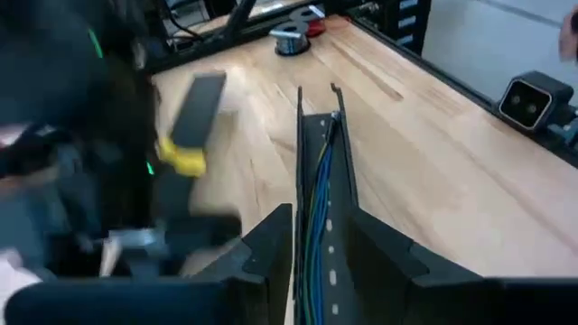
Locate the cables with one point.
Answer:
[318,195]

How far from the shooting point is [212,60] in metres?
0.55

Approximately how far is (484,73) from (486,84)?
0.350ft

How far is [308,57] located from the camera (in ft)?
1.64

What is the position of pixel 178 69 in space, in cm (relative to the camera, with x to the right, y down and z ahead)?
(-21.2, -18.0, 54.7)

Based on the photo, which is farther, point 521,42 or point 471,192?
point 521,42

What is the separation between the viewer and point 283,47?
0.52m

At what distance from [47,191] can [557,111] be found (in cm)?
41.7

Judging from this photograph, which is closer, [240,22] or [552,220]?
[552,220]

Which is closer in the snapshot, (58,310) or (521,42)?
(58,310)

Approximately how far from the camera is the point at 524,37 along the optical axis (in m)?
1.84

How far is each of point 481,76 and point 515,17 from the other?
780mm

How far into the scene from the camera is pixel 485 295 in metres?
0.04

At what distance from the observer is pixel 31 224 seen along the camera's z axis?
0.15 metres

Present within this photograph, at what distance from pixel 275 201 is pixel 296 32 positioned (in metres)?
0.33

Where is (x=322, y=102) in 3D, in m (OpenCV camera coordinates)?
(0.044, -0.087, 0.410)

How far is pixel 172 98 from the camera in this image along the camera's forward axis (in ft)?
1.58

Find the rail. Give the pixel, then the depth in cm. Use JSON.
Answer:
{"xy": [336, 162], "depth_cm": 33.0}

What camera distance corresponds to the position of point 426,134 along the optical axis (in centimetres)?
33.7
